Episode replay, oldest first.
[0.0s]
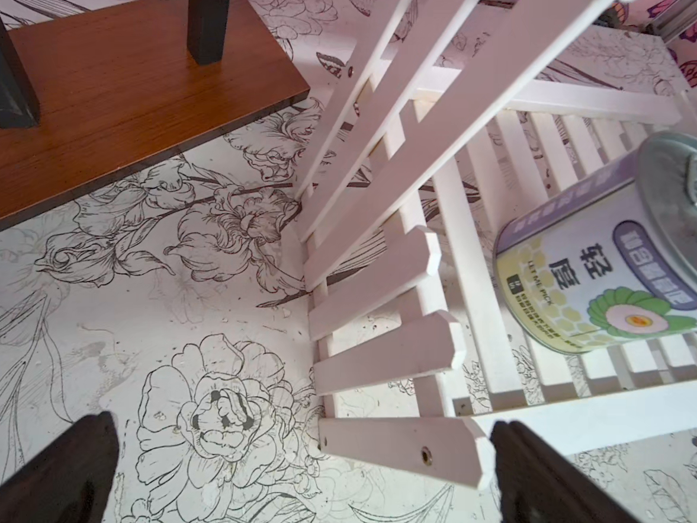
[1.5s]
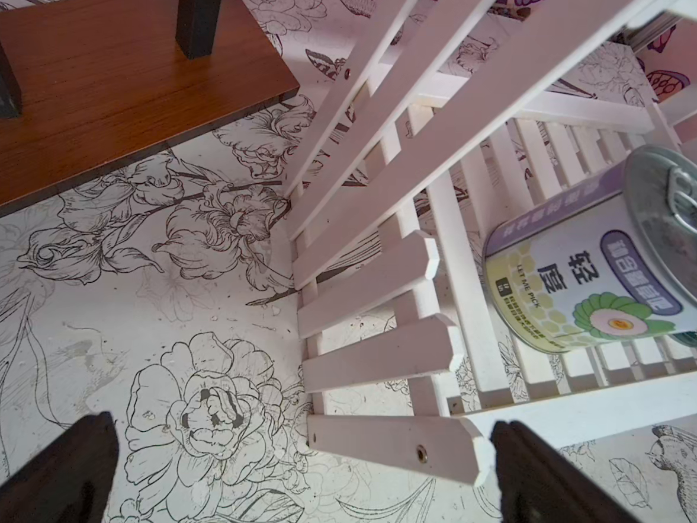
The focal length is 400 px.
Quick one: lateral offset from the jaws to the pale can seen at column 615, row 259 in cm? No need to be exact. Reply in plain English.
13 cm right, roughly.
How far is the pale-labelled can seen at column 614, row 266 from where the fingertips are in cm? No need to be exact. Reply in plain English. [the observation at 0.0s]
It's 14 cm.
